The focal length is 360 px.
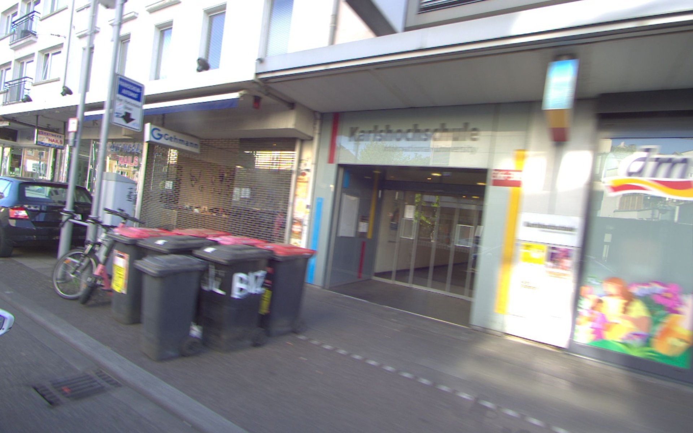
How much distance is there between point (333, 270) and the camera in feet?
24.1

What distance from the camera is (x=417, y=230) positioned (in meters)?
8.34

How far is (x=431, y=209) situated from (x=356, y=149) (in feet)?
21.5

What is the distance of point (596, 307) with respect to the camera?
474 centimetres

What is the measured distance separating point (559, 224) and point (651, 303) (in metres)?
1.37

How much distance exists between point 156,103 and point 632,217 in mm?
8674

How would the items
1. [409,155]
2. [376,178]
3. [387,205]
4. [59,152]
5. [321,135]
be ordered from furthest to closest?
[59,152]
[387,205]
[376,178]
[321,135]
[409,155]

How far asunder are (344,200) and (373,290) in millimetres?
1924

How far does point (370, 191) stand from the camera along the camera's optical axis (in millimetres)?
8244

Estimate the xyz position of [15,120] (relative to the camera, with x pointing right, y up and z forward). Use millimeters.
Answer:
(-12324, 3765, 13202)

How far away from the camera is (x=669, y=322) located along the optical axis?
14.4ft

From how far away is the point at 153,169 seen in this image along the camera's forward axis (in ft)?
34.7

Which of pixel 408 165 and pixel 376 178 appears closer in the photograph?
pixel 408 165

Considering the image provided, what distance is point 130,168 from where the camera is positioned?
37.0 ft

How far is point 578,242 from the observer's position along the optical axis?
16.1 ft

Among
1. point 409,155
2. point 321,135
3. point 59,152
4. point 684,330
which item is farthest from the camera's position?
point 59,152

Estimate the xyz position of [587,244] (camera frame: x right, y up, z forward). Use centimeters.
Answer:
(325, -24, 483)

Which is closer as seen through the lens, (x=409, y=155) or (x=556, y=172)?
(x=556, y=172)

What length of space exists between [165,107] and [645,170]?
8346mm

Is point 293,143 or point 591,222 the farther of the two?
point 293,143

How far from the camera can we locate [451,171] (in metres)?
6.20

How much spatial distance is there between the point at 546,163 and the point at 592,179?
0.61 meters

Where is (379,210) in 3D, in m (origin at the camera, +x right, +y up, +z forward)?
(0.78, 0.36, 8.82)
